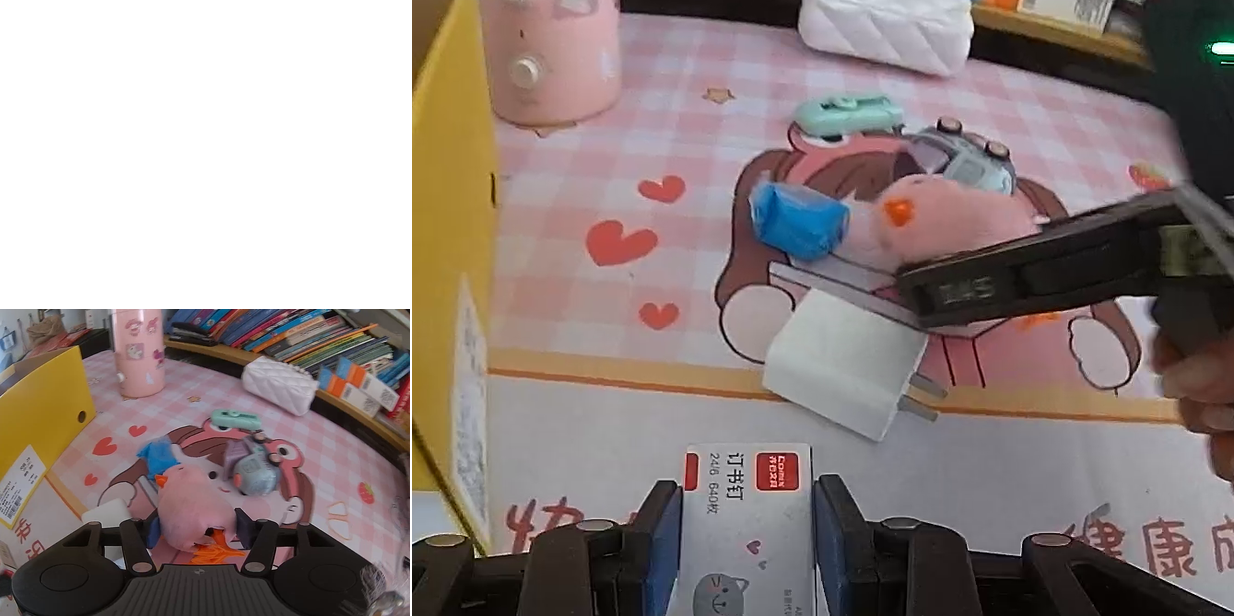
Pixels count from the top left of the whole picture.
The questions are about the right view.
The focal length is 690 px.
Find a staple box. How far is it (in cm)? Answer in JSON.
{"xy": [748, 560], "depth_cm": 12.7}
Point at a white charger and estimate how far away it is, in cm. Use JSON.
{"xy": [844, 357], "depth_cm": 24.9}
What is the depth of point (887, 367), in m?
0.247
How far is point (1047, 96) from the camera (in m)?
0.486
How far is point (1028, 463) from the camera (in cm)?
25.2
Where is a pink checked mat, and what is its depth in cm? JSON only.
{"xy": [1074, 136], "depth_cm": 44.5}
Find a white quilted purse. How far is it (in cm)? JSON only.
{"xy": [886, 16], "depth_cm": 43.6}
